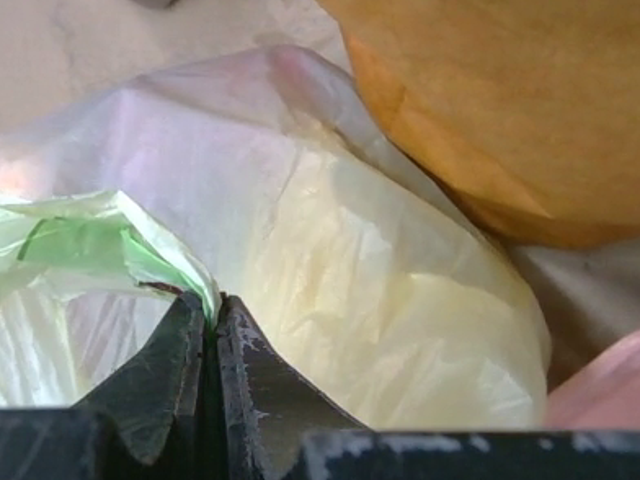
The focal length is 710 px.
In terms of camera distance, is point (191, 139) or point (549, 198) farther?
point (191, 139)

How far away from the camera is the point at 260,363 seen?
10.3 cm

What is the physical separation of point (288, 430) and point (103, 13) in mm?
454

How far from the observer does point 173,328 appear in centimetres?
11.8

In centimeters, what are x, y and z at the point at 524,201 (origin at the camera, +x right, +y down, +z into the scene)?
(6.2, -1.2, 22.8)

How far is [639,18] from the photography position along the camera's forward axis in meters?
0.13

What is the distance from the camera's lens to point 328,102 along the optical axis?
28.3 centimetres

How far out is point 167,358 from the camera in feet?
0.34

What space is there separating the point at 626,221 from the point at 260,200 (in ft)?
0.39

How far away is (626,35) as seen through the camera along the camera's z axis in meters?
0.14

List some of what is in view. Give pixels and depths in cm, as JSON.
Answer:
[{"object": "knot", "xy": [64, 239], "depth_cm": 14.0}]

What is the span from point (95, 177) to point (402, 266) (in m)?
0.14

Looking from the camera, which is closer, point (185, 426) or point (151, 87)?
point (185, 426)

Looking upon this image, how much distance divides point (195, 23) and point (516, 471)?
1.423ft

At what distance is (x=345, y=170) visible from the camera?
0.839 ft

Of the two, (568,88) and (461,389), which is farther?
(461,389)

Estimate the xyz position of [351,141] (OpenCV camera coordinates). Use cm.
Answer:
(1.1, -3.7, 27.0)

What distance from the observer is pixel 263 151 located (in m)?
0.27
